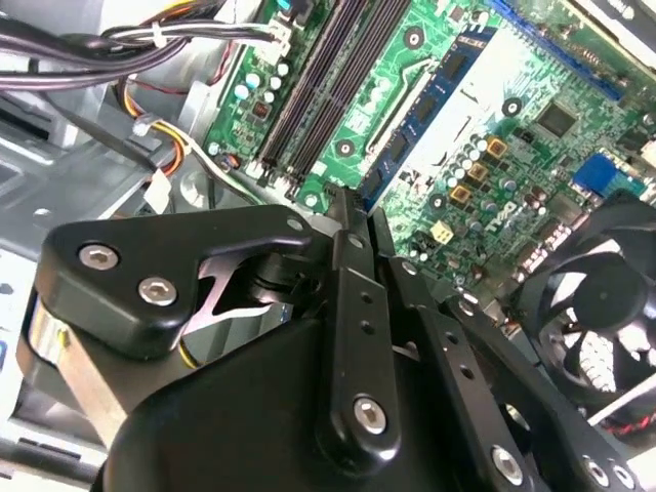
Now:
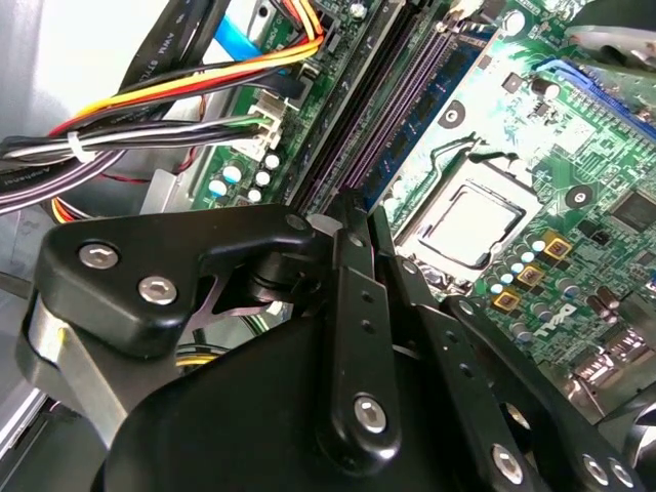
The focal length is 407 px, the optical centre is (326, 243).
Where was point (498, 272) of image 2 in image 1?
[453, 170]
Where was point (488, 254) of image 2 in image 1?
[445, 153]
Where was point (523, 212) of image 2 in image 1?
[469, 118]
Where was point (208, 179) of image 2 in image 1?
[234, 88]
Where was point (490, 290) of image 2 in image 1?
[448, 186]
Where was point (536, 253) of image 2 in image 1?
[481, 153]
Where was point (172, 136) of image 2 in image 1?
[218, 30]
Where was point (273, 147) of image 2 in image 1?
[284, 55]
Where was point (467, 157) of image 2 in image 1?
[426, 72]
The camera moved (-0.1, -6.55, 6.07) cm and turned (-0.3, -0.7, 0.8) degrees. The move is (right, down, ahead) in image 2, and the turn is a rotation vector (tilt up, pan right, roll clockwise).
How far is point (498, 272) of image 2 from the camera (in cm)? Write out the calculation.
Match in image 1: (453, 170)
Lens distortion: small
Without the rotation = (453, 170) rotated by (0.3, 0.7, -0.8) degrees = (458, 166)
Shift in y = 166 − 272 = -106 px
Pixels from centre = 166 − 243 = -77 px
Depth = (focal length × move down − pixels from centre × move ahead) / shift = (407 × (-6.55) − (-77) × 6.07) / (-106) = (-2665.85 − (-467.39)) / (-106) = -2198.46 / (-106) = 20.7 cm
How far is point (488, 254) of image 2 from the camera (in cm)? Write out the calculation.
Match in image 1: (445, 153)
Lens distortion: small
Without the rotation = (445, 153) rotated by (0.3, 0.7, -0.8) degrees = (449, 149)
Shift in y = 149 − 254 = -105 px
Pixels from centre = 149 − 243 = -94 px
Depth = (focal length × move down − pixels from centre × move ahead) / shift = (407 × (-6.55) − (-94) × 6.07) / (-105) = (-2665.85 − (-570.58)) / (-105) = -2095.27 / (-105) = 20.0 cm
